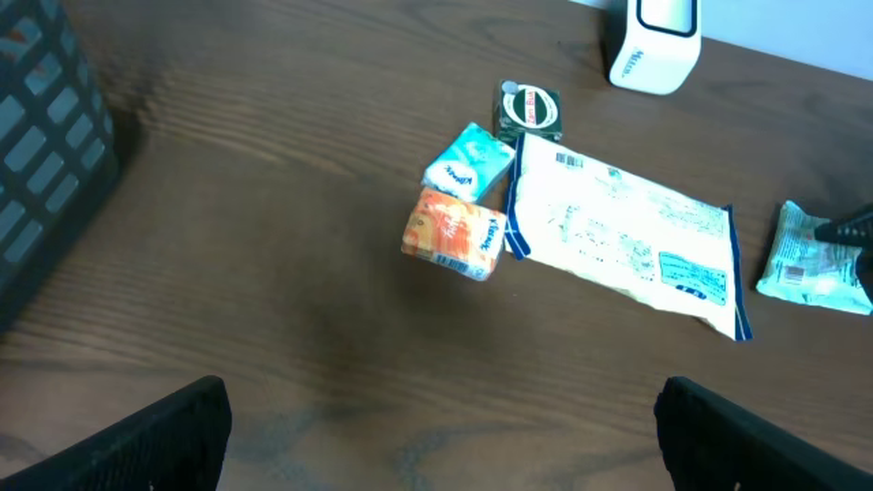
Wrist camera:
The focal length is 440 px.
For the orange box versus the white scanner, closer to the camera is the orange box.
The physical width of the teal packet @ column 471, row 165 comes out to 5.0 cm.
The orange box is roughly 7.4 cm across.
